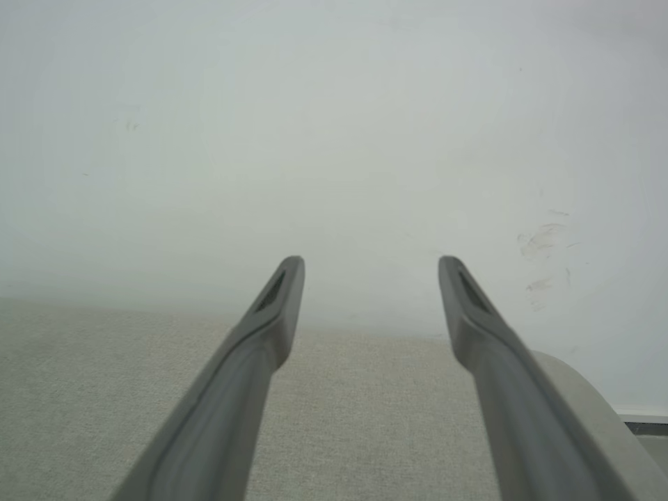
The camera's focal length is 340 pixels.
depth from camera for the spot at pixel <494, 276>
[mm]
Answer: About 621 millimeters from the camera.
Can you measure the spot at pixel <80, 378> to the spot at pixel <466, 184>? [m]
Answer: Around 0.586 meters.
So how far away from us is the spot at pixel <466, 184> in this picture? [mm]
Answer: It's about 567 millimeters away.
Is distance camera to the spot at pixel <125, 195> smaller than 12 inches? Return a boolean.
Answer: false
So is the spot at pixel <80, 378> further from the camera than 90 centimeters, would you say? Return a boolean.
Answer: false
